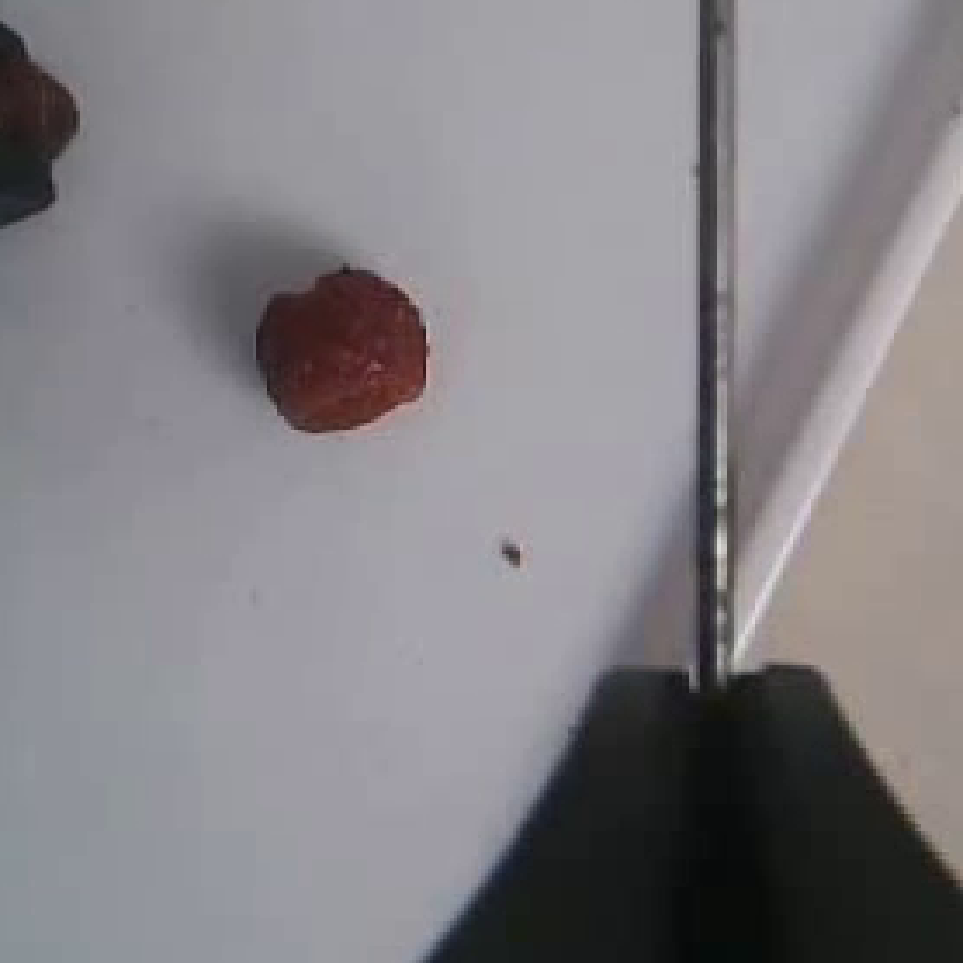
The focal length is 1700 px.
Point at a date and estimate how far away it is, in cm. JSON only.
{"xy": [344, 348], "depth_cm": 24.9}
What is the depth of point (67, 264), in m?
0.278
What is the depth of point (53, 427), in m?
0.273
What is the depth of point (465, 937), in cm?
8.2
